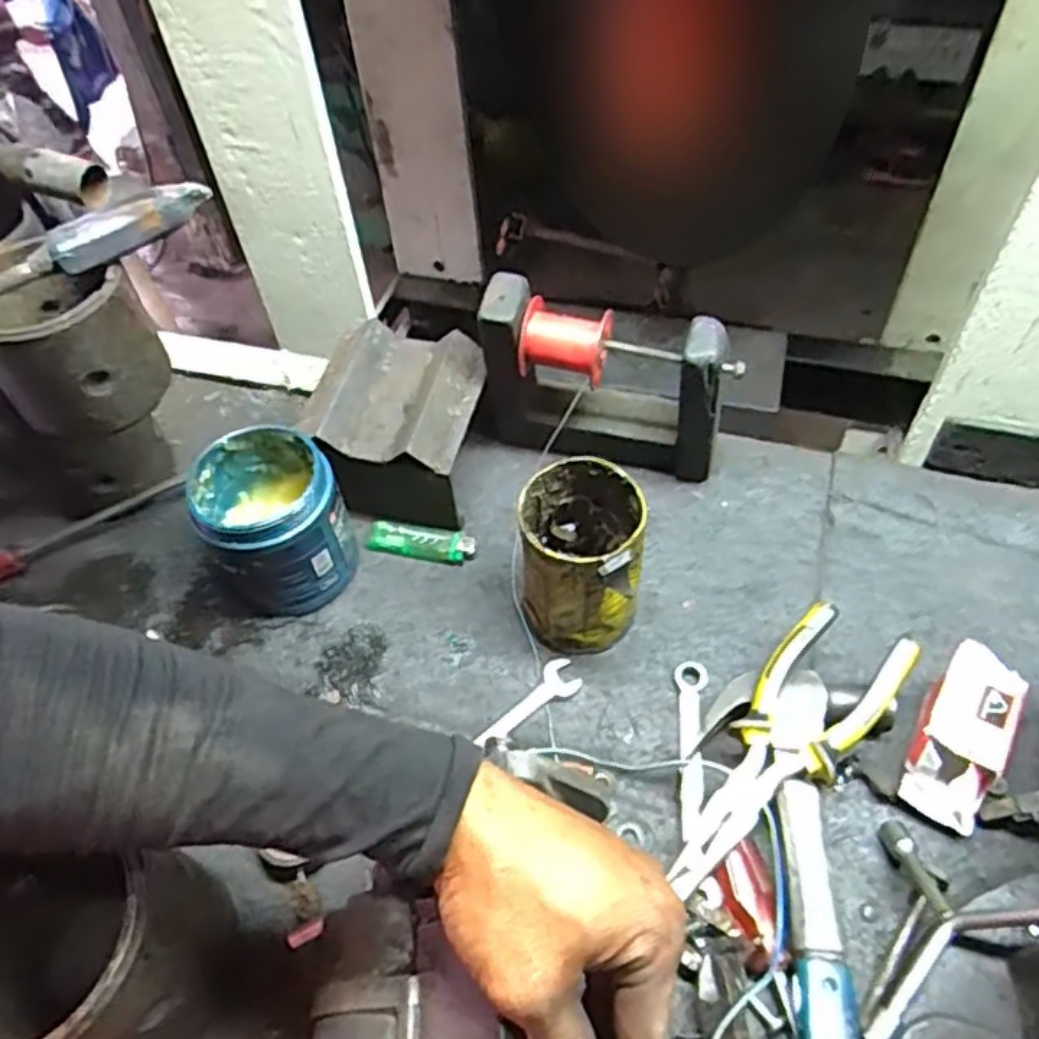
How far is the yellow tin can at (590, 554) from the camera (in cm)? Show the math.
Endpoints: (585, 455), (585, 653)
Real size ~ 12.5 cm
Apparent size = 653 - 455 = 198 px
Focal length ~ 810 px
Depth = focal length * real size / apparent size = 810 * 12.5 / 198 = 51.1 cm
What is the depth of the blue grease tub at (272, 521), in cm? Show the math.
Endpoints: (239, 428), (306, 615)
Real size ~ 13.5 cm
Apparent size = sqrt((306 - 239)**2 + (615 - 428)**2) = 199 px
Depth = focal length * real size / apparent size = 810 * 13.5 / 199 = 54.9 cm
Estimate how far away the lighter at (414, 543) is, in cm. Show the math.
Endpoints: (367, 536), (475, 551)
Real size ~ 7.9 cm
Apparent size = sqrt((475 - 367)**2 + (551 - 536)**2) = 109 px
Depth = focal length * real size / apparent size = 810 * 7.9 / 109 = 58.7 cm
